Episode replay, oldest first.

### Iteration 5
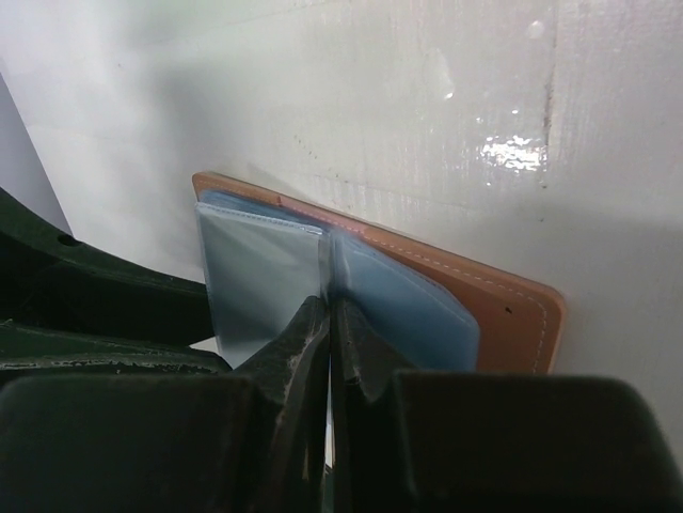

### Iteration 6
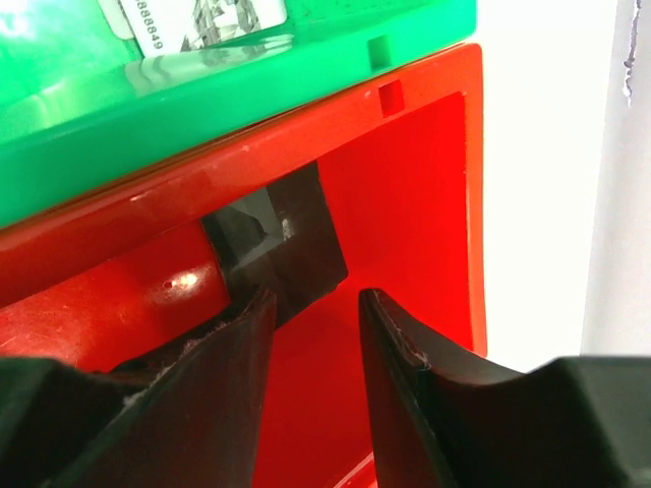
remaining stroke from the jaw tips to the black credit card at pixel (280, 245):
1.2 inches
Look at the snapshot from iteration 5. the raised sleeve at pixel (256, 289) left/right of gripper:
left
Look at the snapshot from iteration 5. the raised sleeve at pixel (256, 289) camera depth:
6.8 inches
